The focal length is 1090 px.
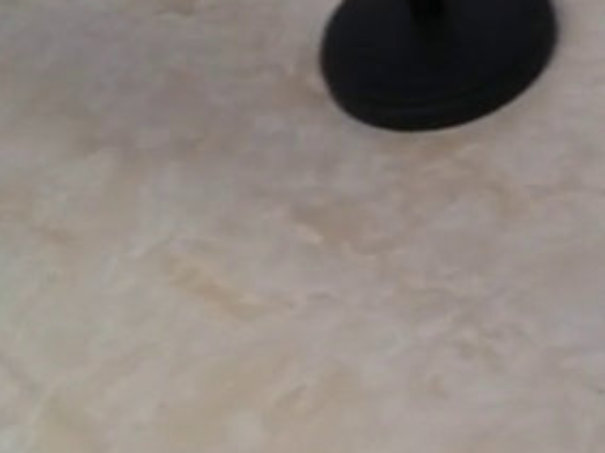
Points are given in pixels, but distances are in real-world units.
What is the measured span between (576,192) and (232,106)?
181mm

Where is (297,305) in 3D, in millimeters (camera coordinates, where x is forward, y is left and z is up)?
(436, 2, -32)

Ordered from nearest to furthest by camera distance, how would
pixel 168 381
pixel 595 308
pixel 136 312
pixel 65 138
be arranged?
pixel 595 308
pixel 168 381
pixel 136 312
pixel 65 138

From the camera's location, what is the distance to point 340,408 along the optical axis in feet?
1.30

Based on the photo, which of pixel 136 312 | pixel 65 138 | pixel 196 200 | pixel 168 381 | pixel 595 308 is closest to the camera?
pixel 595 308

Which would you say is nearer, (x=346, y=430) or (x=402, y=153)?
(x=346, y=430)

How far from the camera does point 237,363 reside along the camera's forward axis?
427 mm

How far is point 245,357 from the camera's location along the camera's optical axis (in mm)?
427

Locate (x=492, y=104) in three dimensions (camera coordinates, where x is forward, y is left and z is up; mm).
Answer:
(470, -82, 53)

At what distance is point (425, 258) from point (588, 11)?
157mm

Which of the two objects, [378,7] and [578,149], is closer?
[578,149]

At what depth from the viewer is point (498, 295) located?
1.338ft

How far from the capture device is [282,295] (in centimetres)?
44.2

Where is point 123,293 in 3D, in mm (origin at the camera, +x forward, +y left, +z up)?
(470, 77, -28)

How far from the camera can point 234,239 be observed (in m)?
0.47

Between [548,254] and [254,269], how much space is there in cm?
12.2

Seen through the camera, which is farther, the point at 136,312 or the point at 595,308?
the point at 136,312

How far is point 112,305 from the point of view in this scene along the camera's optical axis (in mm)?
468

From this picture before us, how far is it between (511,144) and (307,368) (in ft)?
0.43

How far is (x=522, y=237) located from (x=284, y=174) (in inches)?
4.63

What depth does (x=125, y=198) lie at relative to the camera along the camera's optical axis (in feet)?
1.67

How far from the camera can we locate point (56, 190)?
53.1 centimetres

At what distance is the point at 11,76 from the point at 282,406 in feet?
0.97
